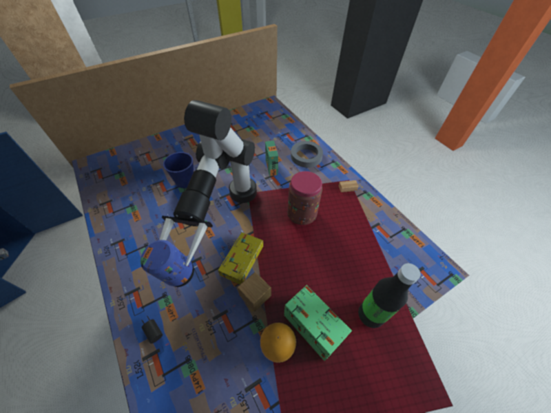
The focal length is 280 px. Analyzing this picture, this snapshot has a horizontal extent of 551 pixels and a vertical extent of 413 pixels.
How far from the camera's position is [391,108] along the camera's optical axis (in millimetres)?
2442

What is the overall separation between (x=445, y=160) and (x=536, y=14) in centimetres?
89.6

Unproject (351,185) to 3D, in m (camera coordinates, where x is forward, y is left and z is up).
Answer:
(0.858, -0.234, 0.065)

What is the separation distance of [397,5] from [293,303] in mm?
2054

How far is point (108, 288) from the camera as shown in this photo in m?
0.68

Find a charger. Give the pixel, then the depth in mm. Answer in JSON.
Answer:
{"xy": [151, 330], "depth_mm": 594}

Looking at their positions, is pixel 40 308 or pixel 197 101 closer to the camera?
pixel 197 101

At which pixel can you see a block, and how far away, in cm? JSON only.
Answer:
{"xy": [348, 186], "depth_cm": 85.7}

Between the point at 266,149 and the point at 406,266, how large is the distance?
56.2 centimetres

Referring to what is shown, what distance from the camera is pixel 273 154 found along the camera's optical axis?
0.85 meters

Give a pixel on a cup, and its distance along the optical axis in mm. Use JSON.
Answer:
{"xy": [178, 165], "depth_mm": 874}

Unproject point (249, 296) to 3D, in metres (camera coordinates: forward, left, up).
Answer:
(0.611, 0.057, -0.197)

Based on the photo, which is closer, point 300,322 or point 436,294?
point 300,322

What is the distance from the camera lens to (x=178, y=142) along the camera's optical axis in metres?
1.01

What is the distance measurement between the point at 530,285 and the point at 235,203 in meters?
1.64

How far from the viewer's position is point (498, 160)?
204.9cm

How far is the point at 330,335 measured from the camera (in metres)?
0.54

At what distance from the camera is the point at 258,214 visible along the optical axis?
0.81 metres

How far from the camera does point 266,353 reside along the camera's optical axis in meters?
0.55

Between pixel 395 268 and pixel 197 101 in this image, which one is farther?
pixel 395 268
